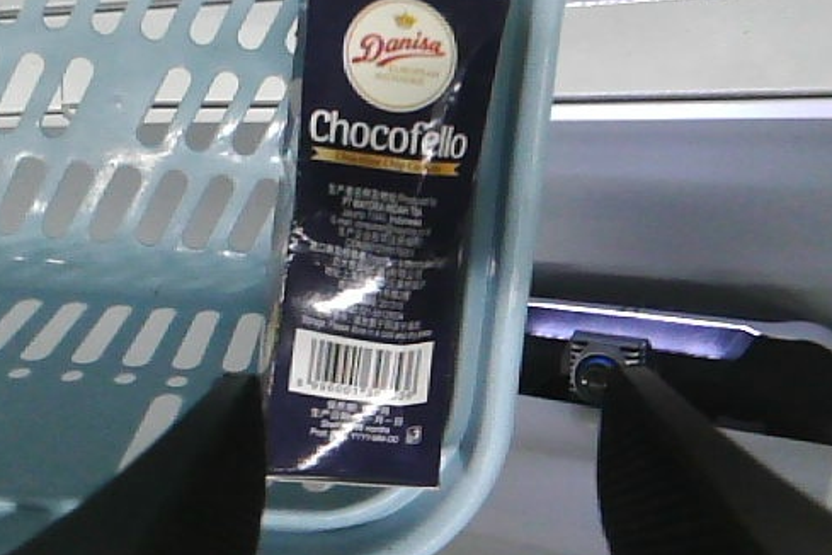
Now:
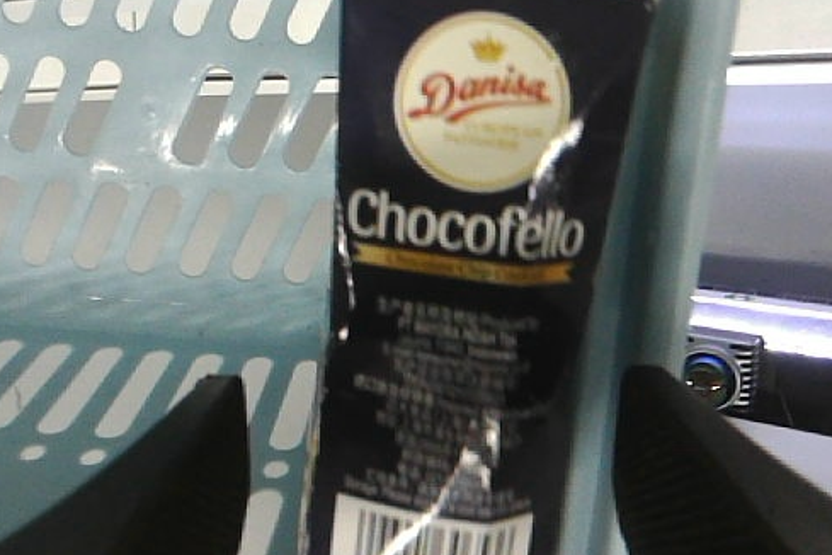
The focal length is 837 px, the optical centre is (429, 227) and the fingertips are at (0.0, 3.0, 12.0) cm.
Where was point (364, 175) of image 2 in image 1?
[321, 100]
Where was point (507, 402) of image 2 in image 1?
[415, 256]
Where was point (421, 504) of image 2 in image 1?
[355, 332]
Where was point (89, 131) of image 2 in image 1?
[63, 118]
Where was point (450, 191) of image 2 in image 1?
[378, 111]
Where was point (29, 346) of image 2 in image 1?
[4, 300]
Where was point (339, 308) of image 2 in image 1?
[302, 194]
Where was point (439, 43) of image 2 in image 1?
[373, 15]
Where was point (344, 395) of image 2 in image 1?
[303, 256]
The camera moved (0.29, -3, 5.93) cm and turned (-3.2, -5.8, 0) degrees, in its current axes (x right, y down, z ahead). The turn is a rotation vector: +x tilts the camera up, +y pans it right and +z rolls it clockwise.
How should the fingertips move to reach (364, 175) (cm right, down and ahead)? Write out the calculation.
In image 1: (321, 100)
Lens distortion: small
Without the rotation = (321, 100) rotated by (3.2, 5.8, 0) degrees = (406, 53)
Parallax in y = 53 − 175 = -122 px
Pixels from centre = 53 − 227 = -174 px
Depth = (focal length × move down − pixels from centre × move ahead) / parallax = (837 × (-3) − (-174) × 5.93) / (-122) = (-2511 − (-1031.82)) / (-122) = -1479.18 / (-122) = 12.1 cm
Right of the camera = (x − centre x) × depth / focal length = (364 − 429) × 12.1 / 837 = -0.9 cm
Down from the camera = (y − centre y) × depth / focal length = (175 − 227) × 12.1 / 837 = -0.8 cm
From the fingertips = (right, down, depth) − fingertips = (-0.9, -0.8, 12.1) − (0.0, 3.0, 12.0) = (-0.9, -3.8, 0.1) cm
Would closing now pinch that exact spot? no
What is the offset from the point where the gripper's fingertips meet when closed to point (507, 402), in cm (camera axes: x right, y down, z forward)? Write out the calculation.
In image 1: (415, 256)
Lens distortion: small
Without the rotation = (415, 256) rotated by (3.2, 5.8, 0) degrees = (500, 209)
Parallax in y = 209 − 402 = -193 px
Pixels from centre = 209 − 227 = -18 px
Depth = (focal length × move down − pixels from centre × move ahead) / parallax = (837 × (-3) − (-18) × 5.93) / (-193) = (-2511 − (-106.74)) / (-193) = -2404.26 / (-193) = 12.5 cm
Right of the camera = (x − centre x) × depth / focal length = (507 − 429) × 12.5 / 837 = 1.2 cm
Down from the camera = (y − centre y) × depth / focal length = (402 − 227) × 12.5 / 837 = 2.6 cm
From the fingertips = (right, down, depth) − fingertips = (1.2, 2.6, 12.5) − (0.0, 3.0, 12.0) = (1.2, -0.4, 0.5) cm
Would closing now pinch that exact spot? yes
